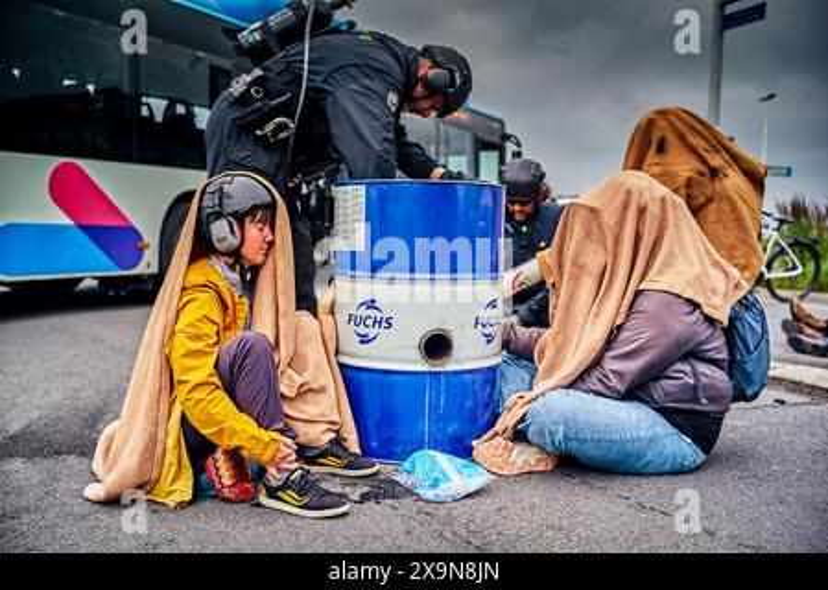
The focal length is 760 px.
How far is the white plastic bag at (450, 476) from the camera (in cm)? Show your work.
Edges: (398, 466), (481, 489)
Real size ≈ 31.1 cm
Size in the image = √((481 − 398)² + (489 − 466)²) = 86 px
Depth = focal length × real size ÷ size in the image = 760 × 31.1 ÷ 86 = 274.8 cm
